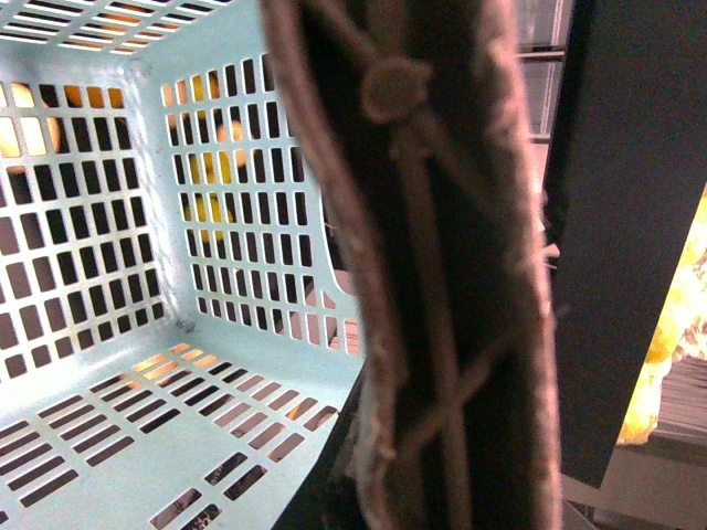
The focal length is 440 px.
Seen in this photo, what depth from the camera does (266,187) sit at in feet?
0.91

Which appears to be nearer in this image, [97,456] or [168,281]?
[97,456]

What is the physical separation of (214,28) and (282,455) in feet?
0.78

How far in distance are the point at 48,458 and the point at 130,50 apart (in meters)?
0.24

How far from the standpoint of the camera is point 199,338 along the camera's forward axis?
13.28 inches

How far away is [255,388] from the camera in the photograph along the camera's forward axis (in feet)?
0.95

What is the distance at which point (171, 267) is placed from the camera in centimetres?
32.9

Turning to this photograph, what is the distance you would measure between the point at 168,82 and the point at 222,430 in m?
0.22

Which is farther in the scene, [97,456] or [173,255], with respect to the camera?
[173,255]

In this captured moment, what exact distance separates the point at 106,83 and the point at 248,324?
0.18 m

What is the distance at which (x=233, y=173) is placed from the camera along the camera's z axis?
286mm

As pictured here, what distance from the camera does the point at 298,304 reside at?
0.29m

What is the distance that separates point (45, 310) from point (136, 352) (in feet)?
0.23

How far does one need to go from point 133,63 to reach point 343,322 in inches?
8.40

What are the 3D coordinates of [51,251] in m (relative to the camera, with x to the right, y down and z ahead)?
(-0.185, -0.012, 0.268)

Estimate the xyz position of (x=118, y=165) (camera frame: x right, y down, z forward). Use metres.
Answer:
(-0.156, -0.071, 0.291)

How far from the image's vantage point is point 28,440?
0.815ft

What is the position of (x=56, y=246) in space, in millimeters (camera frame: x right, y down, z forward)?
(-183, -15, 270)

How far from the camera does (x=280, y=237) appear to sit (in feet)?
0.94

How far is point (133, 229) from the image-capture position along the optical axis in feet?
1.01
